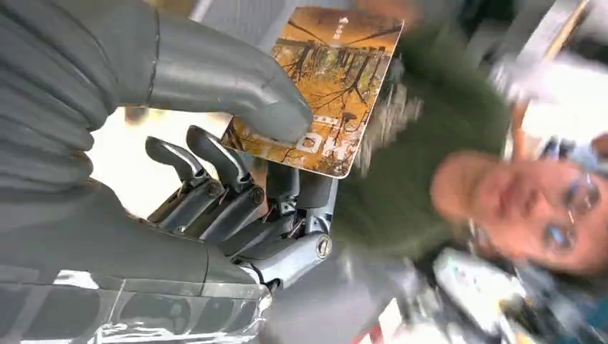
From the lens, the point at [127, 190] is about 45 cm away.
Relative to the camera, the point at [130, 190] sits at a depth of 45 cm.
